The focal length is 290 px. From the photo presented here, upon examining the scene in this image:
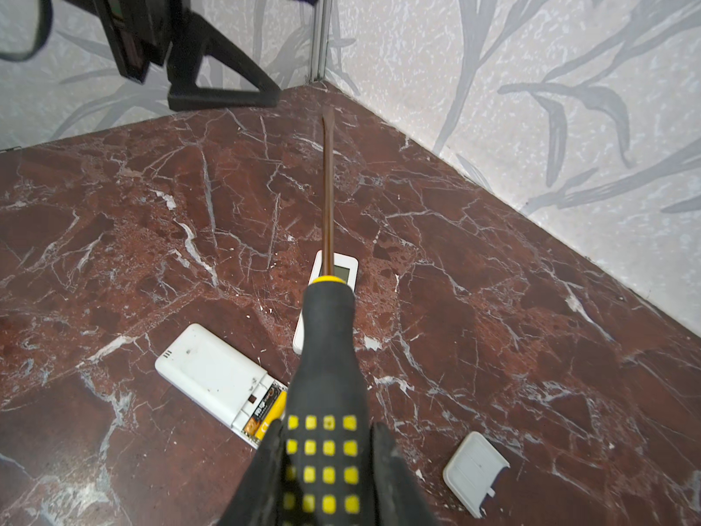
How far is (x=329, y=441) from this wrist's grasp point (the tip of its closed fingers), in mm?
30

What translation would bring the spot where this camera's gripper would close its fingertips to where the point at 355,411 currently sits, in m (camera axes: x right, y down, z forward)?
(0.011, -0.017, -0.021)

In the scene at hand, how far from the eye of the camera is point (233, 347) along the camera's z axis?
0.990 feet

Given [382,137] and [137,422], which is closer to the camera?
[137,422]

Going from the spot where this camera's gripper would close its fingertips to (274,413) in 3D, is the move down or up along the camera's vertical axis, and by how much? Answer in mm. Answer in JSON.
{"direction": "down", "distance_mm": 77}

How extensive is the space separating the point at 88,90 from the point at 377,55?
1.863ft

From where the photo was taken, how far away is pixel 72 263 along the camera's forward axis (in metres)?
0.32

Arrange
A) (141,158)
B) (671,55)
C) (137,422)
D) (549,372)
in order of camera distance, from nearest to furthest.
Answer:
(137,422) → (549,372) → (671,55) → (141,158)

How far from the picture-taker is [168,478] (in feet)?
0.75

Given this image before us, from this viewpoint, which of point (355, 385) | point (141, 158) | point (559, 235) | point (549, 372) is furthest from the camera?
point (559, 235)

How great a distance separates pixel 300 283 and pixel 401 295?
0.13 m

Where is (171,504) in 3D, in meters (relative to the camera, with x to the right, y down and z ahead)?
(-0.142, 0.178, 0.219)

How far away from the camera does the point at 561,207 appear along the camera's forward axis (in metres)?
0.53

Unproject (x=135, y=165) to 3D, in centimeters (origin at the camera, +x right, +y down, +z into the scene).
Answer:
(-34.1, -14.4, 44.0)

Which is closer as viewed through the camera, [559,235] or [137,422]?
[137,422]

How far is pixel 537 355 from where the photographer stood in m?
0.37

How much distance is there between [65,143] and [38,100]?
0.10 meters

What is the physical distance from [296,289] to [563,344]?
0.33m

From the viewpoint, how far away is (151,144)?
47.6 cm

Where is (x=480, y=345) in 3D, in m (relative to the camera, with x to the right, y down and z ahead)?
(0.150, 0.091, 0.363)

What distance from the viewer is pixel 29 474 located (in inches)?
8.26

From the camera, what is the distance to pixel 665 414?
35.6 centimetres

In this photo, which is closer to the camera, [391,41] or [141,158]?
[141,158]

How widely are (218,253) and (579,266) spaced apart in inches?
20.70

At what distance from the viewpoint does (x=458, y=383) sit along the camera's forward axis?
329 millimetres

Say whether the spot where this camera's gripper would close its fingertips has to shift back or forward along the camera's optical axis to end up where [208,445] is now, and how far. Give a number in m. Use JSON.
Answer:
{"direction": "forward", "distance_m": 0.154}

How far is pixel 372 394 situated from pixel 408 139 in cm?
49.7
